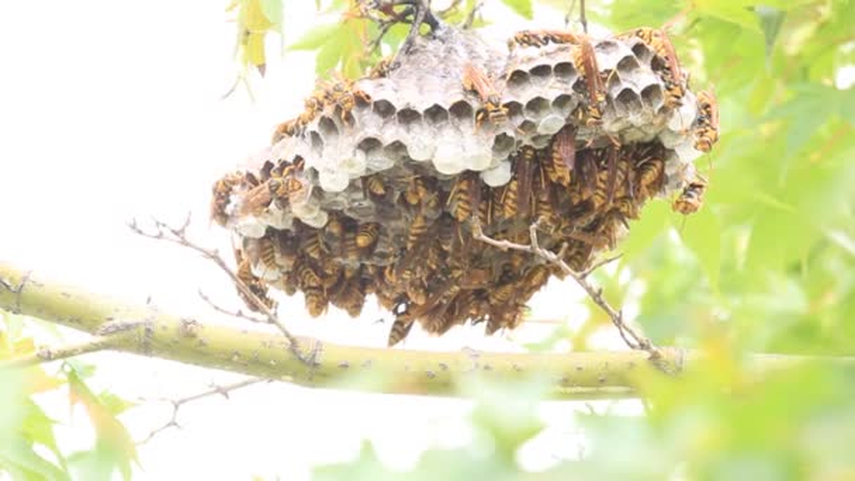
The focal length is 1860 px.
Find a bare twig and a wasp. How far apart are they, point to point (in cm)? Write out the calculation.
Bare twig: pixel (578, 279), depth: about 48.7 cm
Wasp: pixel (591, 80), depth: about 48.2 cm
Gap across the image: about 5.2 cm
Depth gap = 48.7 - 48.2 = 0.5 cm
Distance = sqrt(gap across the image^2 + depth gap^2) = sqrt(5.2^2 + 0.5^2) = 5.2 cm
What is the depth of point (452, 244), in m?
0.520
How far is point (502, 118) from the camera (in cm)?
48.3
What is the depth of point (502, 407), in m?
0.294
